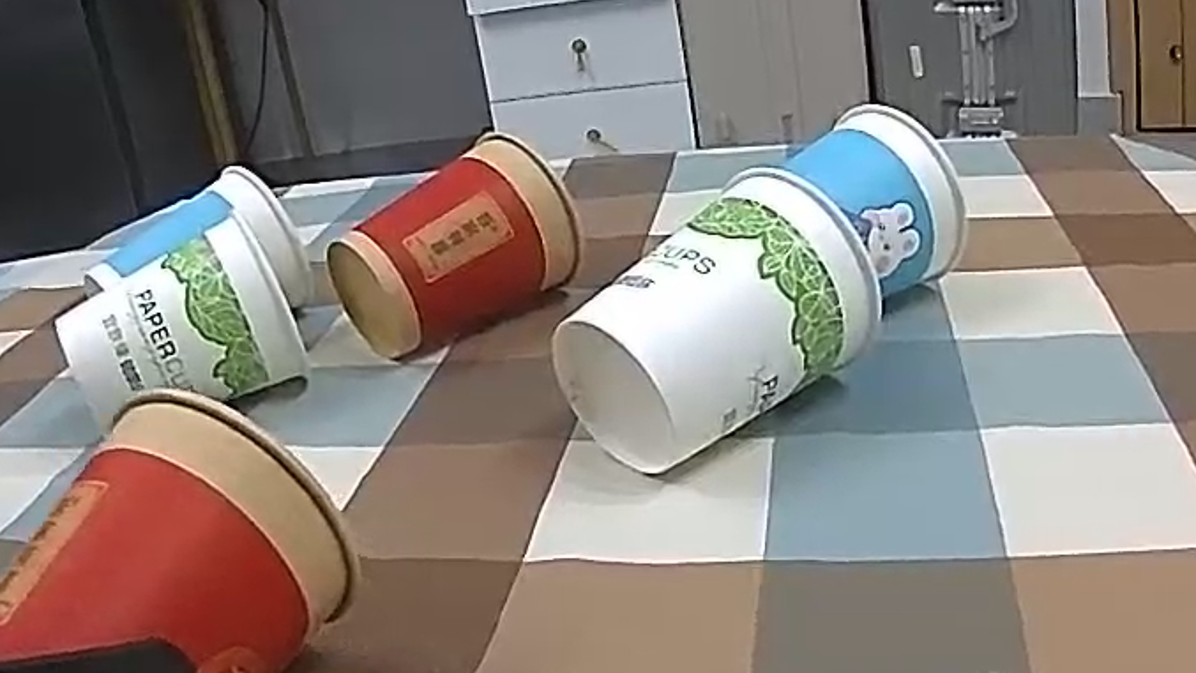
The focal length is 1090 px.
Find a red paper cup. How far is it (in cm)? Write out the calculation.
Position in the image: (477, 242)
Edges: (355, 327), (562, 183)
Size in the image = √((562 − 355)² + (327 − 183)²) = 252 px
Actual size ≈ 10.0 cm
Distance from the camera = focal length × actual size / size in the image = 1090 × 10.0 / 252 = 43.3 cm
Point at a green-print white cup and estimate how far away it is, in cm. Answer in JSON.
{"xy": [753, 297], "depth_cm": 30.3}
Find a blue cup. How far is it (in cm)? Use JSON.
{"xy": [880, 170], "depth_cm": 36.1}
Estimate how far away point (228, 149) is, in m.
2.237
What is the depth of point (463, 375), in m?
0.409
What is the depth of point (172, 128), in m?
2.107
